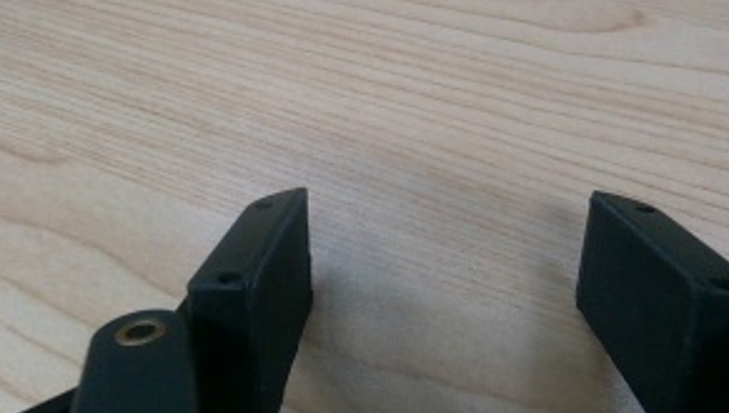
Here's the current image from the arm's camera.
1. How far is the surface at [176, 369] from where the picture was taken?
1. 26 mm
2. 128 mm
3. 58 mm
3.
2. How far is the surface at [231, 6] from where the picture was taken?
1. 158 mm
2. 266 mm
1.
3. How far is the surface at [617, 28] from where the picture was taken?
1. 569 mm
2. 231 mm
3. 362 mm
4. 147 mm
4.
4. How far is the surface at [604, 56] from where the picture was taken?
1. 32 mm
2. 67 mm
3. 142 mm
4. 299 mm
3.
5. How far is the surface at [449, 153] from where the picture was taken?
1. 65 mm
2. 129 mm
2.
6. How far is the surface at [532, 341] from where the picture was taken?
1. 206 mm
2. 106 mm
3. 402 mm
2.
